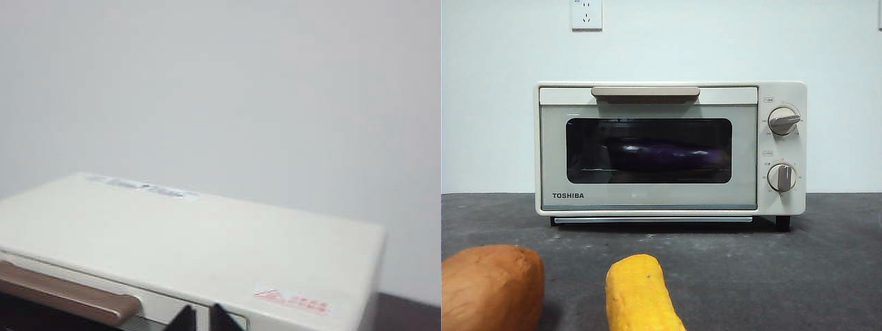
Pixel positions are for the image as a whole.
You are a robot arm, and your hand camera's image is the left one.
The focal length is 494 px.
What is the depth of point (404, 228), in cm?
72.9
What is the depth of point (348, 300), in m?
0.336
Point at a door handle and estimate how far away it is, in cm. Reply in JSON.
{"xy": [54, 292], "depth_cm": 35.9}
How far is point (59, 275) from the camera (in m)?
0.381
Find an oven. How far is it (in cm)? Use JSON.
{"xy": [202, 237], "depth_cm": 42.8}
